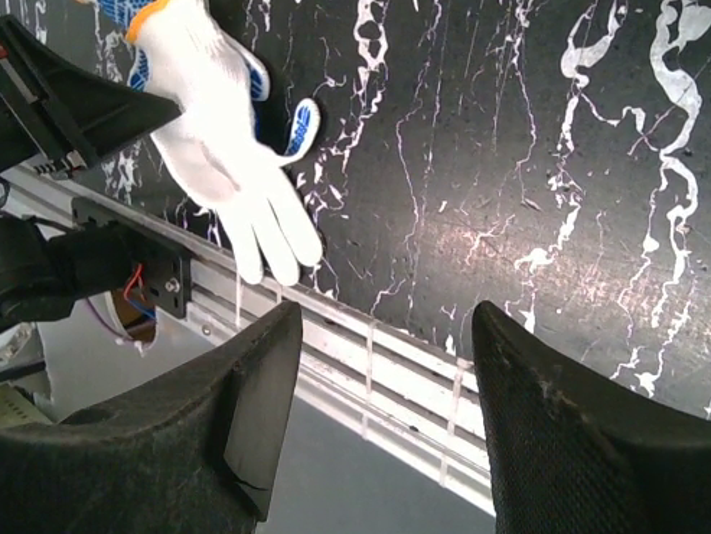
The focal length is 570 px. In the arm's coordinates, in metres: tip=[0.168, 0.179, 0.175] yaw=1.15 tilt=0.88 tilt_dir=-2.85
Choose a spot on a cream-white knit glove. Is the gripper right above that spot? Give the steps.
Cream-white knit glove: at (191, 64)
Spot straight below the gripper: (599, 214)
Offset right in the picture ≈ -0.285 m
Offset up in the picture ≈ 0.077 m
Picture right, in the arm's axes = (cos(yaw), sin(yaw)) = (cos(1.15), sin(1.15)) = (0.408, 0.913)
Picture up, in the arm's axes = (-sin(yaw), cos(yaw)) = (-0.913, 0.408)
Move = offset right × picture right + offset up × picture up = -0.285 × (0.408, 0.913) + 0.077 × (-0.913, 0.408) = (-0.187, -0.229) m
New position = tip + move = (0.168, 0.179) + (-0.187, -0.229) = (-0.019, -0.050) m
Distance to move = √((-0.187)² + (-0.229)²) = 0.296 m
Lined up (within 0.02 m)? 0.296 ≥ 0.02, so no
